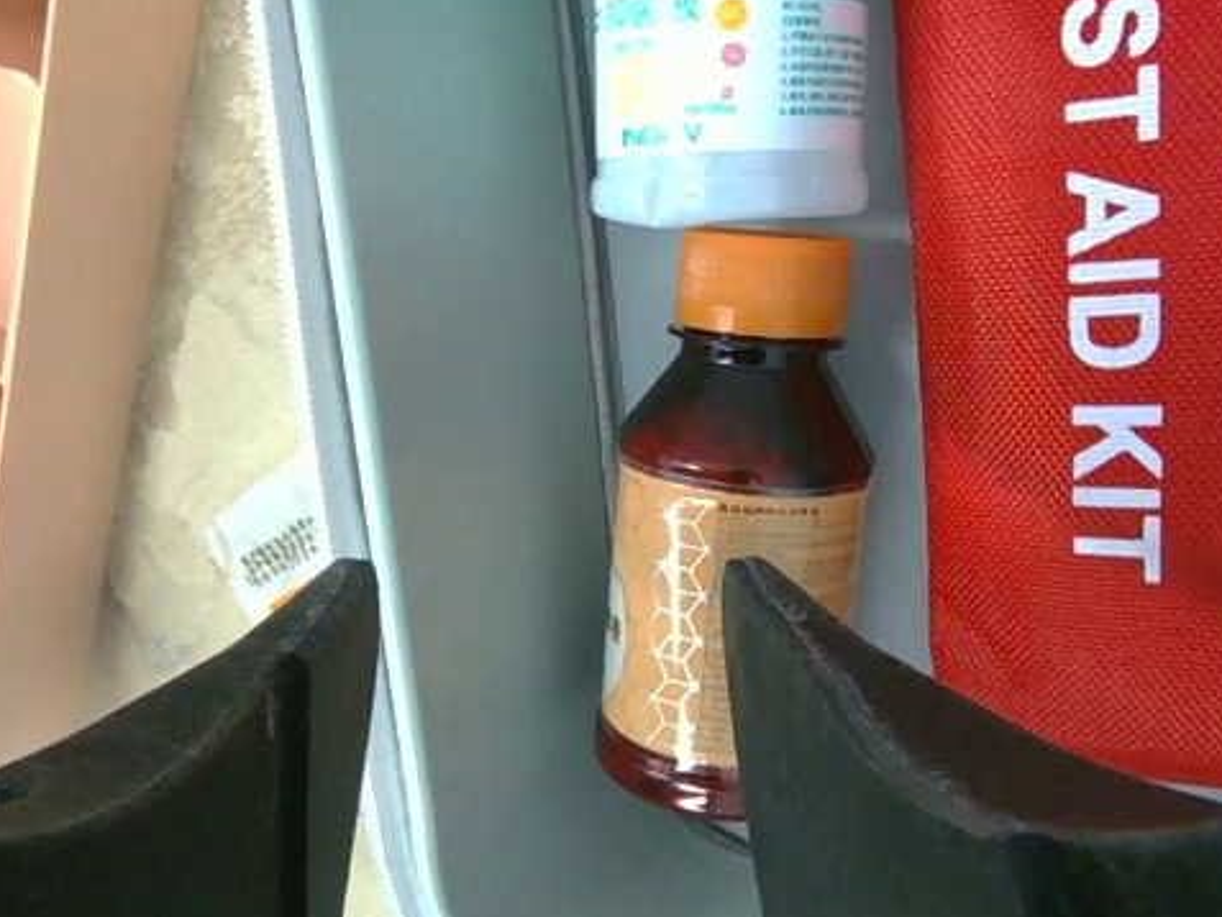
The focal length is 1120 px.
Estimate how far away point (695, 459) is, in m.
0.18
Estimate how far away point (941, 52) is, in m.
0.17
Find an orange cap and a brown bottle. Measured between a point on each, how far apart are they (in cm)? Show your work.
Orange cap: pixel (762, 283), depth ≈ 17.6 cm
Brown bottle: pixel (746, 457), depth ≈ 18.0 cm
Offset across the image ≈ 2.8 cm
Depth offset = 18.0 - 17.6 = 0.4 cm
Distance = √(offset across the image² + depth offset²) = √(2.8² + 0.4²) = 2.8 cm
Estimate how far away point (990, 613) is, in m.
0.18
